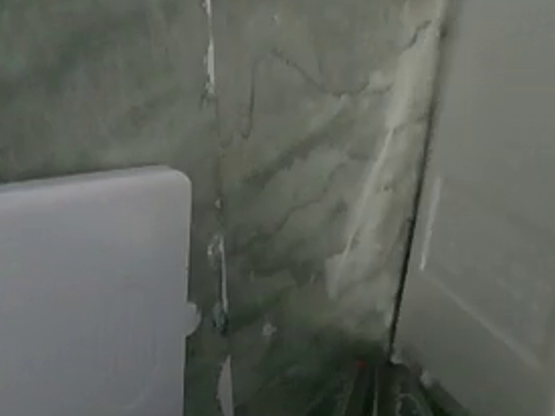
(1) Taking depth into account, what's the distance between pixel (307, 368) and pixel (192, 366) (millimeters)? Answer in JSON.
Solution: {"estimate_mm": 24}
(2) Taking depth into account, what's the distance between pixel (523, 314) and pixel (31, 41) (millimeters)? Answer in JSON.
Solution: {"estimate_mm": 80}
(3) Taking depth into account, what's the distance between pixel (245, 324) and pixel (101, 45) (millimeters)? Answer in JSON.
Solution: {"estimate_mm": 50}
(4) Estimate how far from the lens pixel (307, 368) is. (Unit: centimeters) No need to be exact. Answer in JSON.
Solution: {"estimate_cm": 14}
